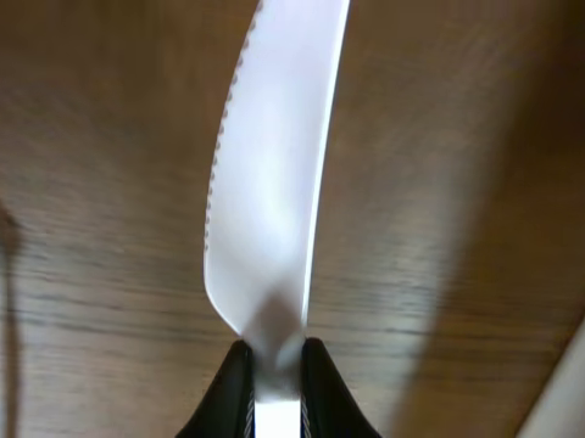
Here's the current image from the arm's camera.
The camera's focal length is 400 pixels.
[request] I'm trying to tell which is farther from the camera, the spot at (134, 284) or the spot at (447, 396). Answer in a sentence.
[reply] I'd go with the spot at (447, 396).
[request] What is the true 3D distance from the spot at (134, 284) to the spot at (382, 217)? Answer in a sentence.
[reply] That's roughly 86 mm.
[request] From this vantage point, how far off is the spot at (477, 149)? Answer in a sentence.
[reply] That's 124 mm.
[request] Work out how far the spot at (527, 203) is from the camera's viewpoint. Tell me briefly.
[reply] Maybe 133 mm.
[request] Measure how far the spot at (447, 396) and the spot at (477, 149) are from each other. Tell me briefly.
[reply] About 104 mm.
[request] Depth estimate for the spot at (23, 153), please. Tell me briefly.
[reply] Roughly 113 mm.
